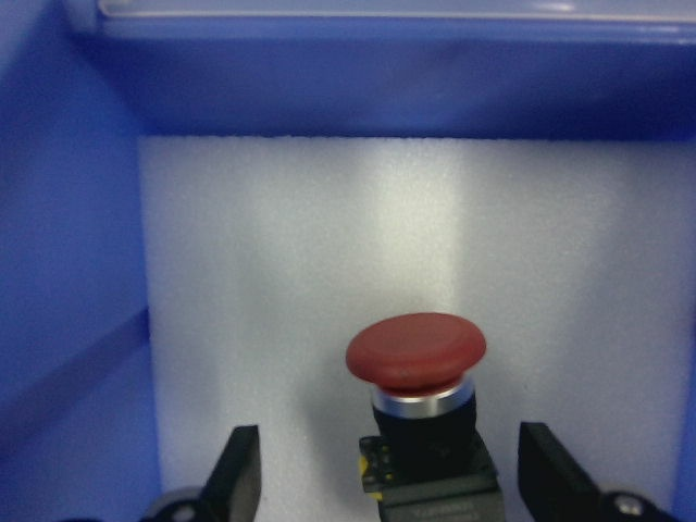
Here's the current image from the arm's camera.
Query: Range to point (439, 84) in inches?
Result: ~5.1 in
Query: how far is it point (17, 438) to point (439, 84)
Measure in inches.
Result: ~4.9 in
Query: Am I right that point (123, 378) is closer to the camera than point (294, 442), or not? Yes or no?
Result: yes
Query: Point (123, 378) to point (568, 465), how far in inches?
Result: ~4.8 in
Query: Depth reading at point (17, 438) in inches?
Result: ~4.0 in
